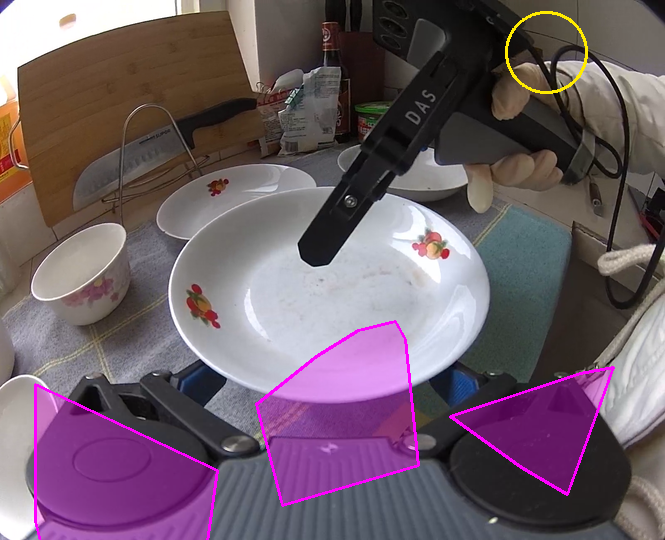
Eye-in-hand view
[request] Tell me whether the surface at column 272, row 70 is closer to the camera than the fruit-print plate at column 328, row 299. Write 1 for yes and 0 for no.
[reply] 0
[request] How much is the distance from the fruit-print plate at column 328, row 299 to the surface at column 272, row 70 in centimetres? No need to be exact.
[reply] 53
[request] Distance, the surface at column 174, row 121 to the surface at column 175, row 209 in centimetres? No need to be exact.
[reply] 13
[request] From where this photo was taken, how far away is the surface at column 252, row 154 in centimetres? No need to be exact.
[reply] 52
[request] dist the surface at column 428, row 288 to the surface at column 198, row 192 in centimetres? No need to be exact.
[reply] 31
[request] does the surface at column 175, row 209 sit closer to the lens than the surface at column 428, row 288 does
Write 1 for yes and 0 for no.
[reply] 0
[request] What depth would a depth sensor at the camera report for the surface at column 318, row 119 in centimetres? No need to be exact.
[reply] 48
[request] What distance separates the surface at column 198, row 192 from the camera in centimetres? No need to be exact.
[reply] 36
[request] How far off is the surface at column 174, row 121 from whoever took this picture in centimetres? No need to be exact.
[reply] 33
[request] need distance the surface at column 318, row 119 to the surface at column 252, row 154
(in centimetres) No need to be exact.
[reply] 14
